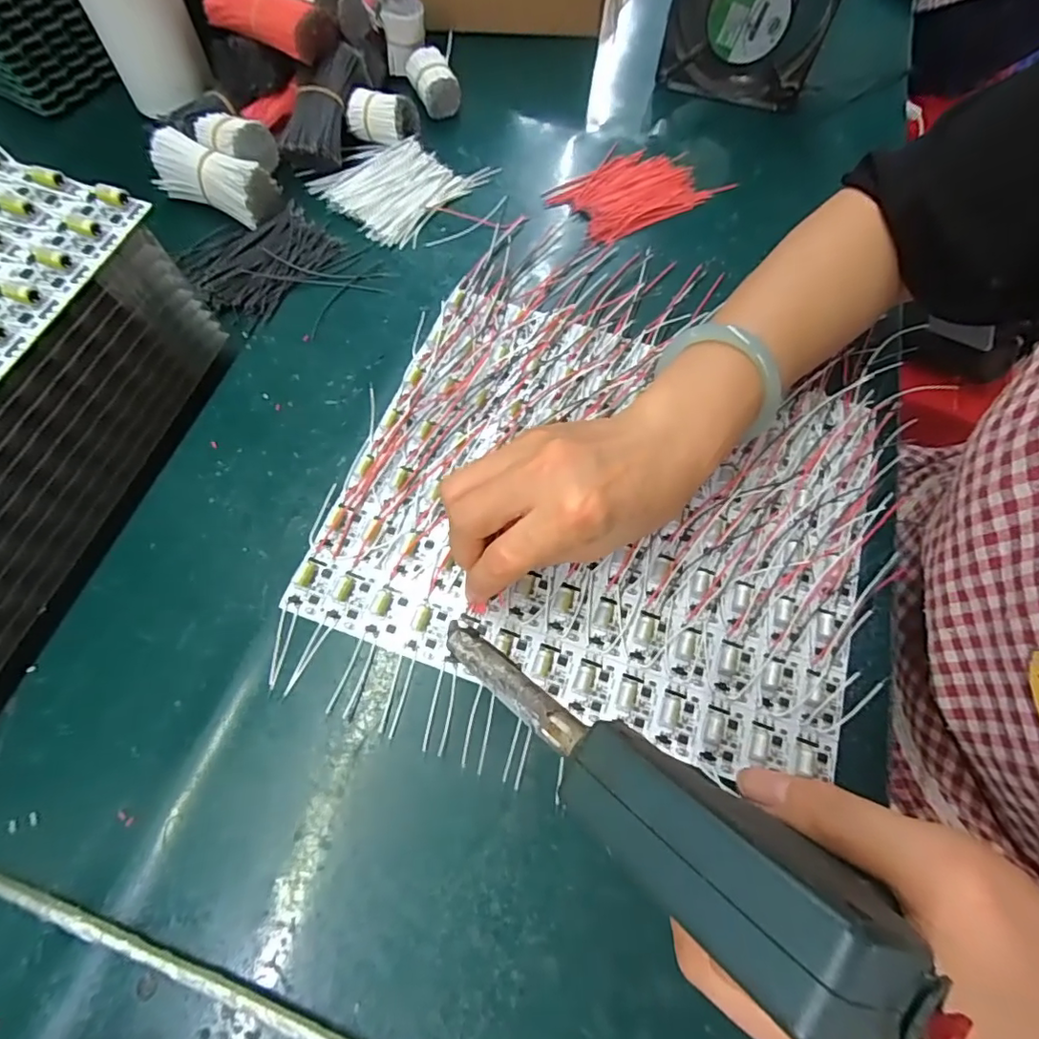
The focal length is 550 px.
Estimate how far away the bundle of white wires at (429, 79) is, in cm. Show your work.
Endpoints: (415, 49), (453, 117)
Physical size ≈ 6.4 cm
Apparent size = √((453 − 415)² + (117 − 49)²) = 78 px
Distance from the camera = focal length × physical size / apparent size = 550 × 6.4 / 78 = 45.1 cm
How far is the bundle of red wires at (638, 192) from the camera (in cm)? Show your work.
Endpoints: (545, 201), (733, 184)
Physical size ≈ 14.6 cm
Apparent size = √((733 − 545)² + (201 − 184)²) = 189 px
Distance from the camera = focal length × physical size / apparent size = 550 × 14.6 / 189 = 42.5 cm
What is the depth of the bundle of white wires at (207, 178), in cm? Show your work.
Endpoints: (148, 150), (282, 207)
Physical size ≈ 10.2 cm
Apparent size = √((282 − 148)² + (207 − 150)²) = 146 px
Distance from the camera = focal length × physical size / apparent size = 550 × 10.2 / 146 = 38.4 cm
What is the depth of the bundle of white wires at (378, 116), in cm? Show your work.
Endpoints: (345, 116), (419, 116)
Physical size ≈ 5.7 cm
Apparent size = 419 − 345 = 74 px
Distance from the camera = focal length × physical size / apparent size = 550 × 5.7 / 74 = 42.4 cm
